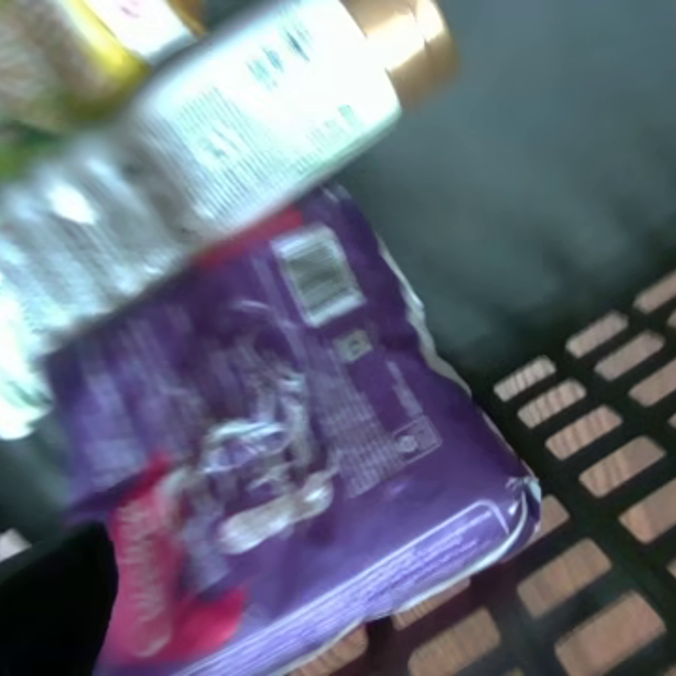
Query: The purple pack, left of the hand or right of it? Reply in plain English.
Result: Left, as far as I can tell.
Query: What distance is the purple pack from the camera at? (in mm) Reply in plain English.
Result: Estimated at 164 mm.
